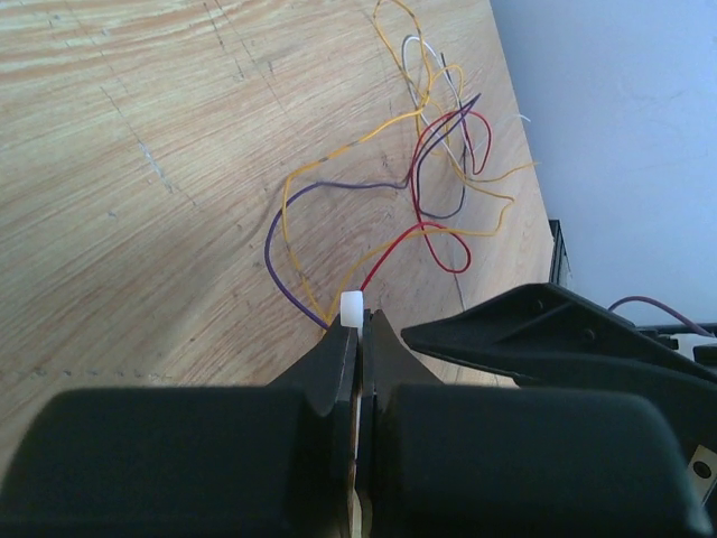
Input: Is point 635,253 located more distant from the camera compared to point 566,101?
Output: yes
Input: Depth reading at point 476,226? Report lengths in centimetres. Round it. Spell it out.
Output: forty-two centimetres
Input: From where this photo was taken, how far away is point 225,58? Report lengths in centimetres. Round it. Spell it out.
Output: eighteen centimetres
